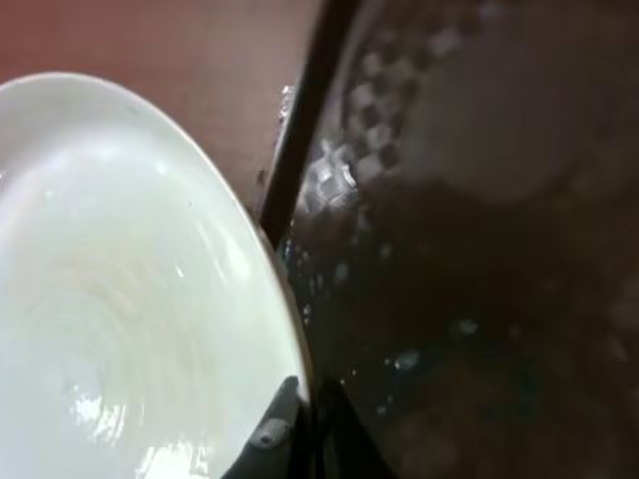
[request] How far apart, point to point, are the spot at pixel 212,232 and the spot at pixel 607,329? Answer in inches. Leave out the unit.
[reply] 7.1
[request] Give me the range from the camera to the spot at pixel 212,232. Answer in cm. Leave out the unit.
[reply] 10.5
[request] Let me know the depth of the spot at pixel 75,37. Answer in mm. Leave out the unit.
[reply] 360
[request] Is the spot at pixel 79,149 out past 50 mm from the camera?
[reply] Yes.
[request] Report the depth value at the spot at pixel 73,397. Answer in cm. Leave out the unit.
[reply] 13.4
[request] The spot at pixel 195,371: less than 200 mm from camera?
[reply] Yes.
